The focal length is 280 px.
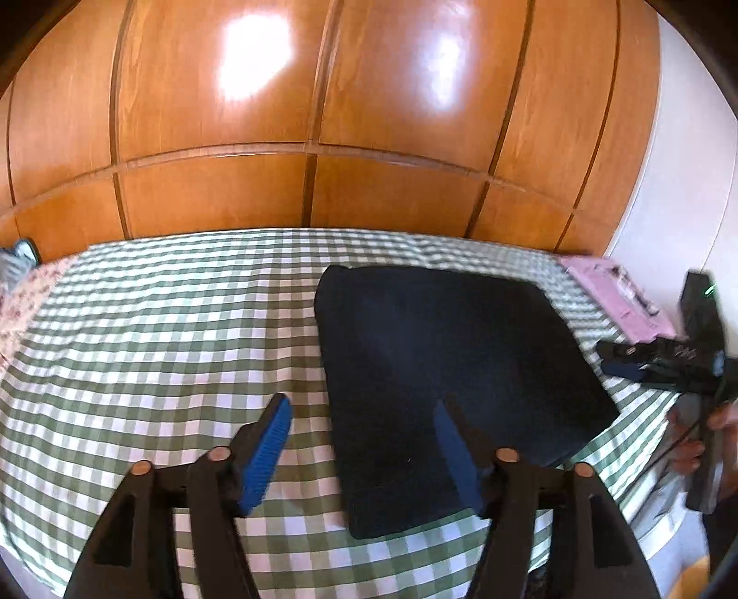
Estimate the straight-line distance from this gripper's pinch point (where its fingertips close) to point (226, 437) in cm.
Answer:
15.0

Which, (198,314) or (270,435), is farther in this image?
(198,314)

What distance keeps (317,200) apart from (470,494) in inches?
20.91

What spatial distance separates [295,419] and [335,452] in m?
0.050

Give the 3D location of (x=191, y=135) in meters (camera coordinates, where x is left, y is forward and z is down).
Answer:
(0.297, 0.352, -0.318)

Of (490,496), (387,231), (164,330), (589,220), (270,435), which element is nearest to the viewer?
(490,496)

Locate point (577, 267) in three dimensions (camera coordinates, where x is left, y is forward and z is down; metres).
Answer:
(-0.561, 0.565, -0.125)

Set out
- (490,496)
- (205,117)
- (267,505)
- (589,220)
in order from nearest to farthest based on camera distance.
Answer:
1. (490,496)
2. (267,505)
3. (205,117)
4. (589,220)

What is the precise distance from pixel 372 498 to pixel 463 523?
0.285ft

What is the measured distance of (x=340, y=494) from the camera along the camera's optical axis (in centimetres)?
18.3

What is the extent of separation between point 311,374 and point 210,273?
23.1cm

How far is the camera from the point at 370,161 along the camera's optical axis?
474 millimetres

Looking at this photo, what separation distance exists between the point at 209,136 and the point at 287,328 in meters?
0.379

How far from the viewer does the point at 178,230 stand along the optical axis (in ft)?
1.516

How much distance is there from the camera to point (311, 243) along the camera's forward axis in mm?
461

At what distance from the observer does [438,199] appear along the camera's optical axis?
0.560 metres

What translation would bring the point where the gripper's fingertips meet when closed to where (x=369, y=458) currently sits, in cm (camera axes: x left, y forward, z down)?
(-0.7, 6.1, 7.2)

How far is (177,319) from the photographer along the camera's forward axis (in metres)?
0.291

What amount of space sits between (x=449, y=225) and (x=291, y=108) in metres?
0.425

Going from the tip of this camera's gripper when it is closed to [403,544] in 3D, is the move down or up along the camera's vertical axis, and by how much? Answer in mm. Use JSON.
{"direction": "down", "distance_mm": 137}

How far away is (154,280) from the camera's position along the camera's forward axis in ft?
1.107

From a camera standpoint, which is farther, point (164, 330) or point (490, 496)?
point (164, 330)

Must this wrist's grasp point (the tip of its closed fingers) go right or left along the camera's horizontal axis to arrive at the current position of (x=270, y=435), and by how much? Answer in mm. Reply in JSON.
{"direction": "left", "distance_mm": 31}

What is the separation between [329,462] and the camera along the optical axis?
20.2cm

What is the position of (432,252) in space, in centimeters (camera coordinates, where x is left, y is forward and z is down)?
(-13.4, 50.8, -11.9)

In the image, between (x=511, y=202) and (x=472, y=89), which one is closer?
(x=472, y=89)

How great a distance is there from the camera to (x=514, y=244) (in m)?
0.691
